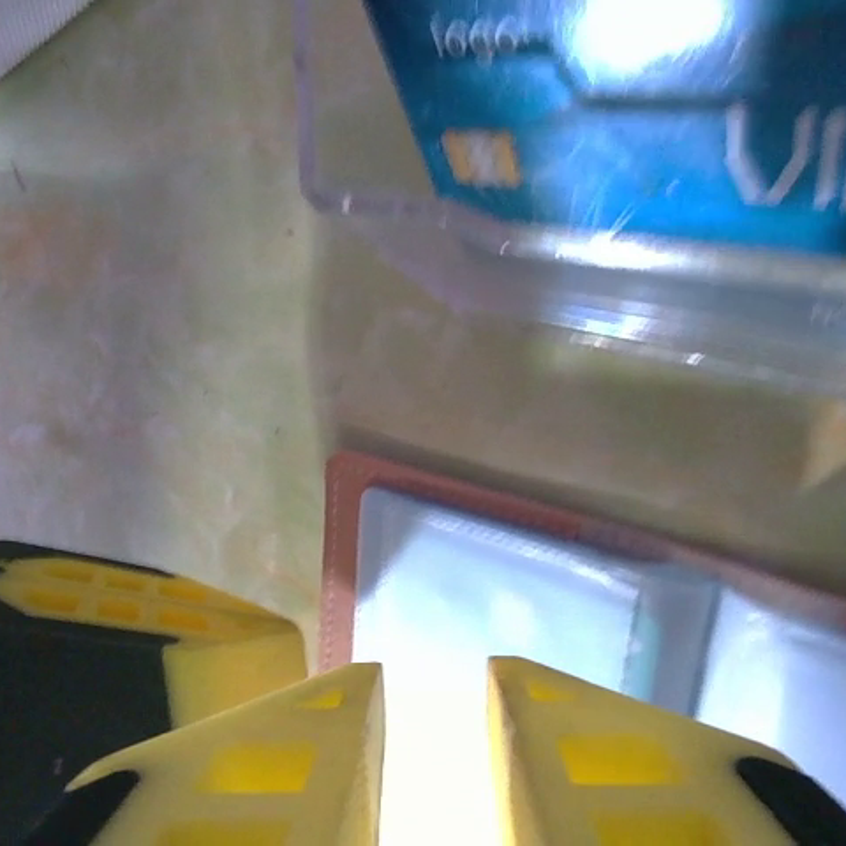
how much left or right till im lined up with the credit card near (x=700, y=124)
right by 1.1in
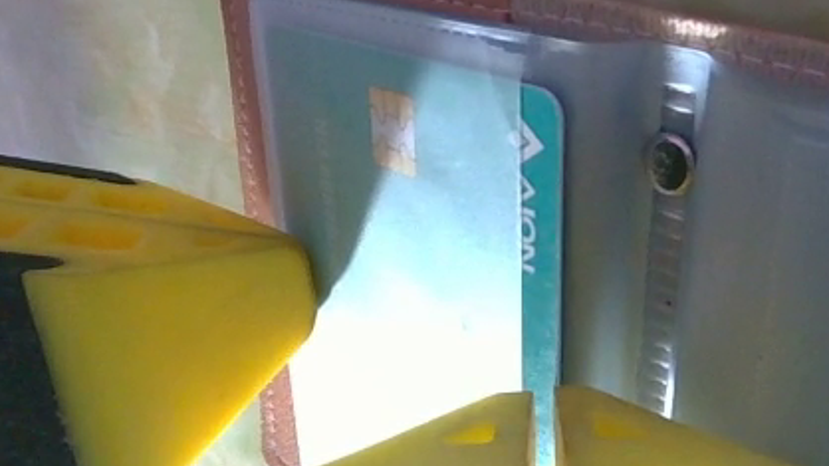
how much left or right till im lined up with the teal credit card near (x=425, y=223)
left by 0.6in
